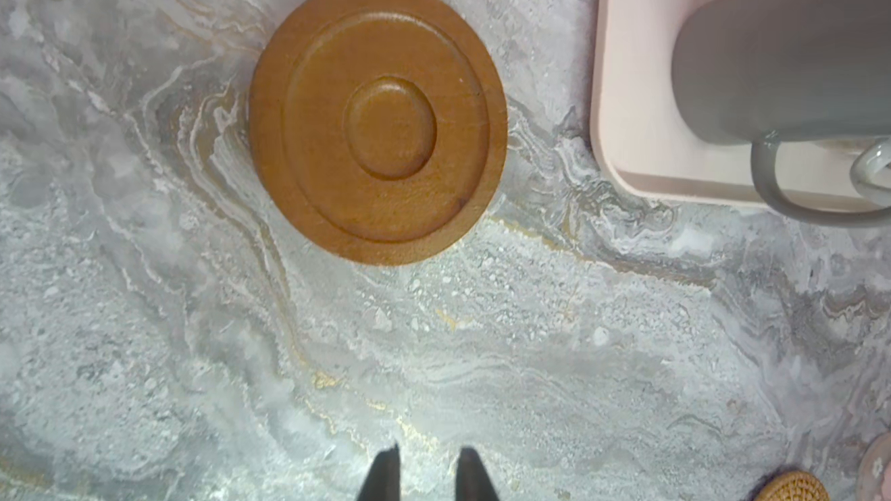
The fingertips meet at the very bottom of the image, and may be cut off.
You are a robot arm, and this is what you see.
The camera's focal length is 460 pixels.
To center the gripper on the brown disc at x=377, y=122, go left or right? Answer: Left, judging by the image.
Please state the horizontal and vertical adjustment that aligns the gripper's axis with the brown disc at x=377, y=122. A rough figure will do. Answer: Go 2 cm to the left and 3 cm up.
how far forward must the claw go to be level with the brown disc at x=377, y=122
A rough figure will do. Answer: Still 13 cm.
